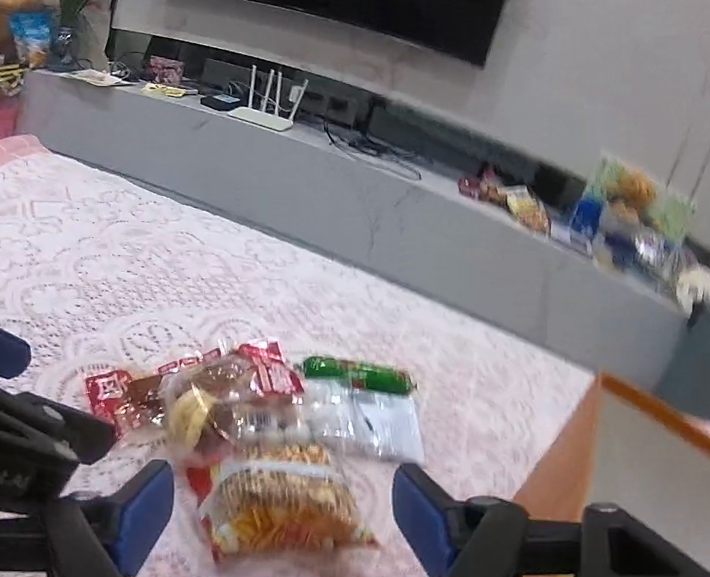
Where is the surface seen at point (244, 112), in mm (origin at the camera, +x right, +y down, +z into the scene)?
(-347, -578, 1704)

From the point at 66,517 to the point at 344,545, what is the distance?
20.1 centimetres

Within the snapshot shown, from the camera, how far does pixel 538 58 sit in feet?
5.089

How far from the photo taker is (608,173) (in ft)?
5.227

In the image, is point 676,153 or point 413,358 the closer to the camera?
point 413,358

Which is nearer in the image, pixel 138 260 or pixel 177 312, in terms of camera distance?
pixel 177 312

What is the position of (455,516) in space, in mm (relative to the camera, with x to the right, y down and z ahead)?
(20, 43, 98)

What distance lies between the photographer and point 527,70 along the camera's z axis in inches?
62.15

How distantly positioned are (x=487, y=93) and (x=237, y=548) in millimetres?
1665

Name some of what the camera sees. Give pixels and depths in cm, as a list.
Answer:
- green stick pack [356,373]: 39.9 cm
- noodle snack bag [287,501]: 24.3 cm
- red packet [141,395]: 31.2 cm
- orange box [695,508]: 29.3 cm

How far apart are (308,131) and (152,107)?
528mm

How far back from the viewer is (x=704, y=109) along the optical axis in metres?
1.442

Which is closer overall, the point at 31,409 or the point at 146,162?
the point at 31,409

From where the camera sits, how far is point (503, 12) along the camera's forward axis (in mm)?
1527

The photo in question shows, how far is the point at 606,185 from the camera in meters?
1.604

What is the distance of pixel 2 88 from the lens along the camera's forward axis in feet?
5.495

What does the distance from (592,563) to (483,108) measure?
5.763 ft

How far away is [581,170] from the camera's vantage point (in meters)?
1.645
